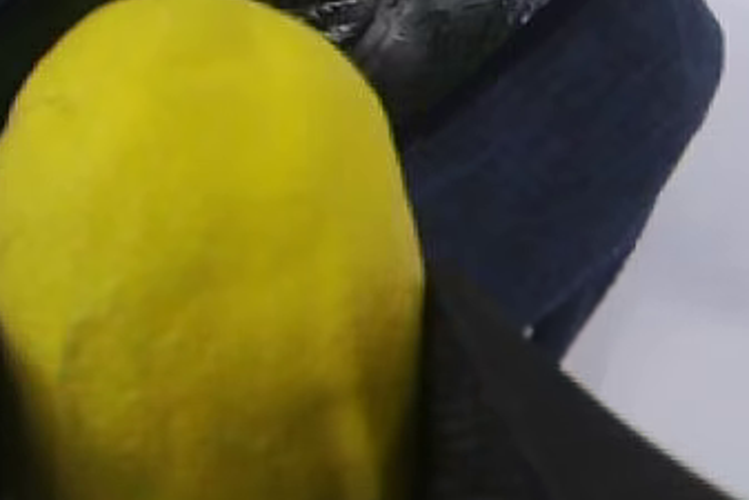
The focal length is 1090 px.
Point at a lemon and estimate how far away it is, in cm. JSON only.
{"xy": [201, 252], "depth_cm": 9.8}
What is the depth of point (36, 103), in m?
0.108
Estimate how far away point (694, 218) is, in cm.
38.6
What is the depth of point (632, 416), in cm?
35.4
